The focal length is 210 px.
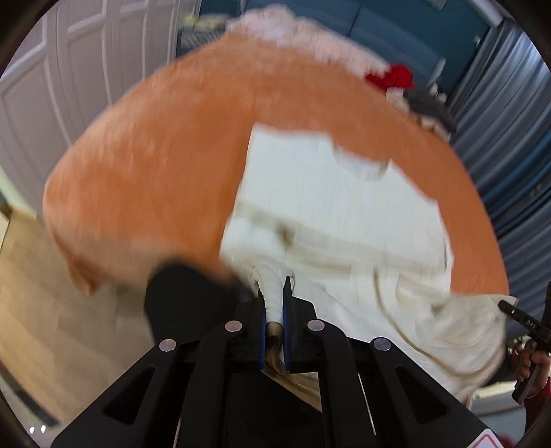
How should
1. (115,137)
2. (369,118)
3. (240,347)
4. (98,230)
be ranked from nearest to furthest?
1. (240,347)
2. (98,230)
3. (115,137)
4. (369,118)

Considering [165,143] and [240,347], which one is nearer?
[240,347]

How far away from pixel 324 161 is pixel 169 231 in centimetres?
32.6

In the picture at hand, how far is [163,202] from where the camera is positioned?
0.952 ft

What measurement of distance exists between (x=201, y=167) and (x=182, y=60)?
65.1 centimetres

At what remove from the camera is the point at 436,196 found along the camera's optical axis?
571 millimetres

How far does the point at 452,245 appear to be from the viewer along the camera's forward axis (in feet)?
1.541

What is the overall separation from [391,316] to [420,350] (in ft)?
0.270

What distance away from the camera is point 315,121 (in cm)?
54.0

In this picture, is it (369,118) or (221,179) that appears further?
(369,118)

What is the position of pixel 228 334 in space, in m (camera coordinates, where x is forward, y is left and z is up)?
(0.074, 0.019, -0.040)

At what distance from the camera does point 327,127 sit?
540 millimetres

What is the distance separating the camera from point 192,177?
12.92 inches

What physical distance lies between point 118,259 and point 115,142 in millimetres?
243

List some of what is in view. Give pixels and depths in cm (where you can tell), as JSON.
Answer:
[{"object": "cream jacket", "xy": [330, 207]}, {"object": "blue-grey curtain", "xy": [509, 154]}, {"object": "orange blanket", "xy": [165, 165], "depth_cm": 32.4}]

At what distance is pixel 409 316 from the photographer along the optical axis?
255 millimetres

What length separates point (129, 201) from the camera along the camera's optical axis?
273mm

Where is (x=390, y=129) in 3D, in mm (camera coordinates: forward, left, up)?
(710, -461, 412)
